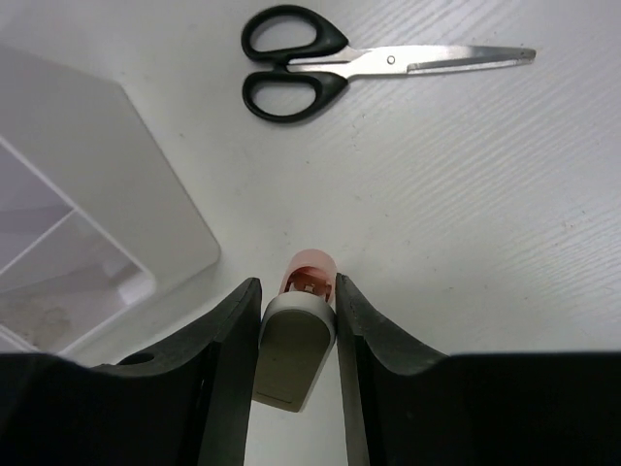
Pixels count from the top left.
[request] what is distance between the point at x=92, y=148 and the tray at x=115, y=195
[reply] It comes to 2.9 centimetres.
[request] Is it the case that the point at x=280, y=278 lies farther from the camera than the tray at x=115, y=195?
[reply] Yes
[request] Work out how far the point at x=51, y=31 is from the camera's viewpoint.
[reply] I'd estimate 25.8 centimetres.
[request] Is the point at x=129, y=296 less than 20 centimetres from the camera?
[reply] No
